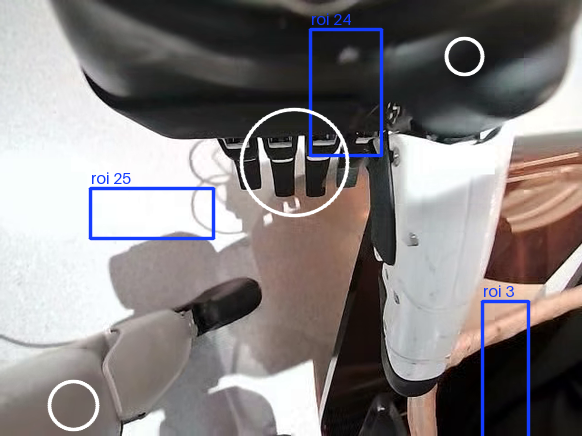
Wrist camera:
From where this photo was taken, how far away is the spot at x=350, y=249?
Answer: 53.2 centimeters
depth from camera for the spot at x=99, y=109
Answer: 46.7 centimeters
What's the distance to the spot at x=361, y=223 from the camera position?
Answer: 54.0 centimeters
